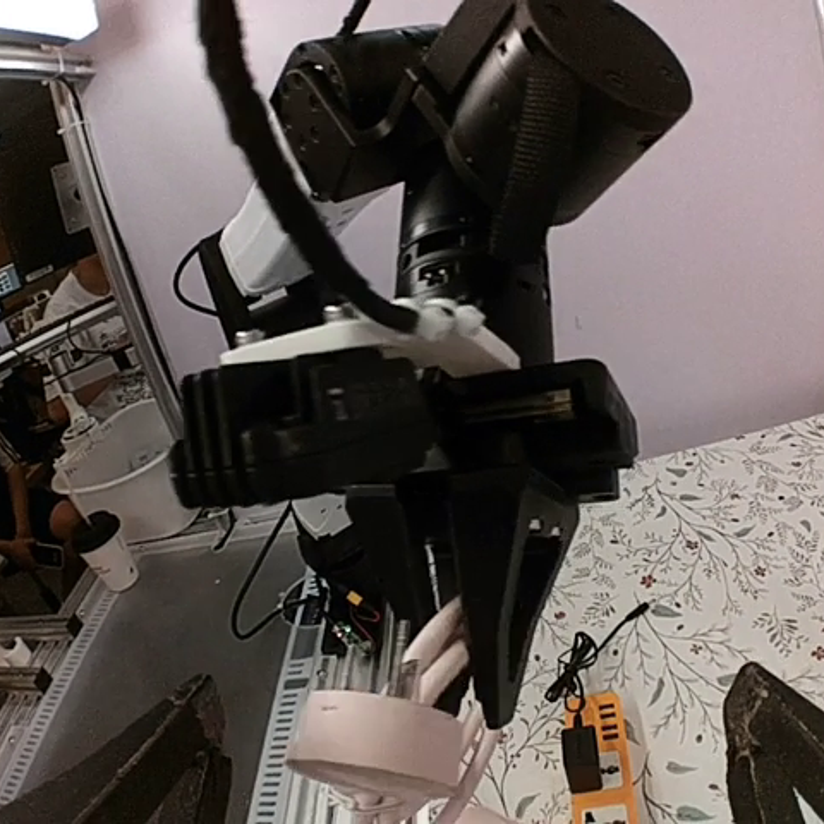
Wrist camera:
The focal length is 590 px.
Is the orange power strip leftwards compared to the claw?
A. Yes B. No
B.
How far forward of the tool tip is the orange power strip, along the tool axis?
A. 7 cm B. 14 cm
B.
